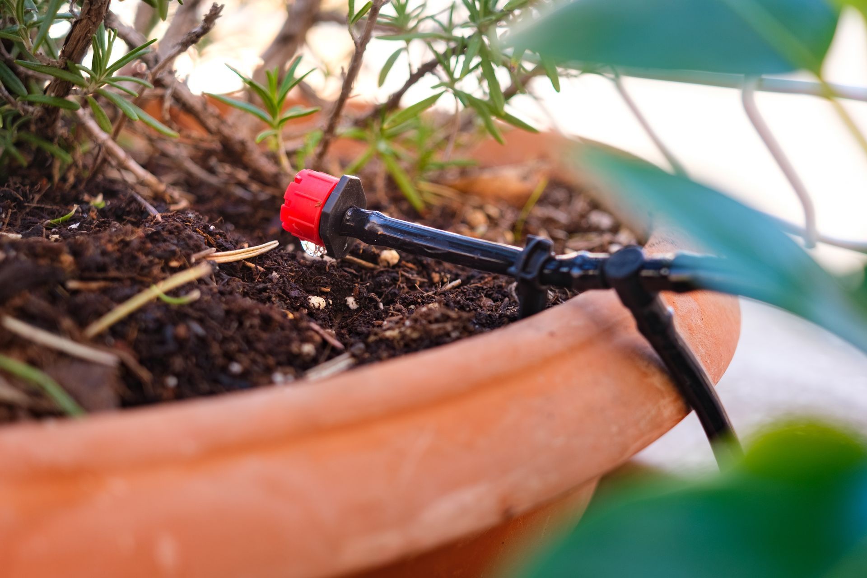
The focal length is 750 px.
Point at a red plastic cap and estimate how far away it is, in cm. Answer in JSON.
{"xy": [306, 203], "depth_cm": 17.9}
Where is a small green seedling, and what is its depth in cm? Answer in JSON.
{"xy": [272, 107], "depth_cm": 22.2}
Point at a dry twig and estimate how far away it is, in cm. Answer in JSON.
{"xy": [146, 298], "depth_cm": 14.3}
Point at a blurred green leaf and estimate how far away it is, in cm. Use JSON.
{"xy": [54, 72], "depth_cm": 18.2}
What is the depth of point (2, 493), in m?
0.111
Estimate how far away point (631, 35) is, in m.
0.125
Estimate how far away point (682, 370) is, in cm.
14.8
